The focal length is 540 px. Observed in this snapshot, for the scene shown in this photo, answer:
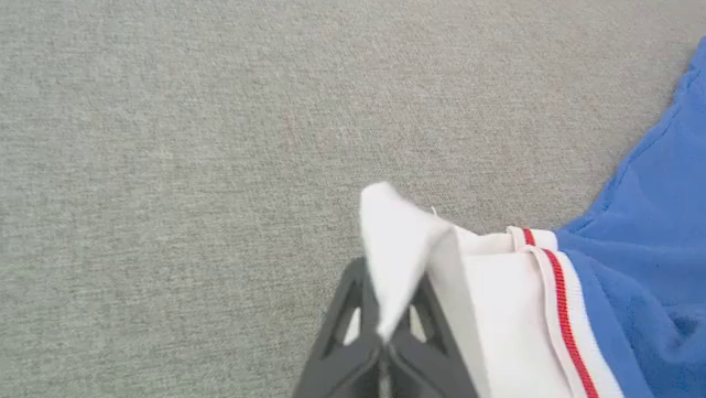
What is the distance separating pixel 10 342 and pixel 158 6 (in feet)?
0.522

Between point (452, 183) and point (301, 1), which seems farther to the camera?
point (301, 1)

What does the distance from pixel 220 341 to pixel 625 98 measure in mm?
262

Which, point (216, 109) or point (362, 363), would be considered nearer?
point (362, 363)

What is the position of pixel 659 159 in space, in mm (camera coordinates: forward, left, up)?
(271, -159, 21)

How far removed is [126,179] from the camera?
187mm

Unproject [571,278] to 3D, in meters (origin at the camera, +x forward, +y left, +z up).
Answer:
(0.170, -0.070, -0.026)

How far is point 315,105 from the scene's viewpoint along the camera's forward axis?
23.1 centimetres

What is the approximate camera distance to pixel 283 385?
0.160 m

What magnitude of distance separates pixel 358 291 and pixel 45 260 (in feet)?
0.375

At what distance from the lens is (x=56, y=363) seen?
150mm

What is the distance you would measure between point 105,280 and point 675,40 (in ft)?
1.338

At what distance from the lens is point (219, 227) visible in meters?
0.184

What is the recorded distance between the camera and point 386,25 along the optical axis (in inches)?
11.28

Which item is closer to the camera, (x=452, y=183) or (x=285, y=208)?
(x=285, y=208)

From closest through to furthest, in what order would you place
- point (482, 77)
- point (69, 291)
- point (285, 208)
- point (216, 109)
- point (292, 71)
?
point (69, 291) < point (285, 208) < point (216, 109) < point (292, 71) < point (482, 77)

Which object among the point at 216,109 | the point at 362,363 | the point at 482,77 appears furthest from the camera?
the point at 482,77

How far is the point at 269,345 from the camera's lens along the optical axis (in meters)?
0.166

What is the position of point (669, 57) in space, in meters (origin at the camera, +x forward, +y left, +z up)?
(0.358, -0.219, 0.098)

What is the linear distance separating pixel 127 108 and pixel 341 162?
0.080 metres

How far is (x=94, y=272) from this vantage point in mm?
165

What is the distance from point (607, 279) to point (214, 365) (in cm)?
12.7

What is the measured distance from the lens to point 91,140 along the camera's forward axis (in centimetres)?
19.4
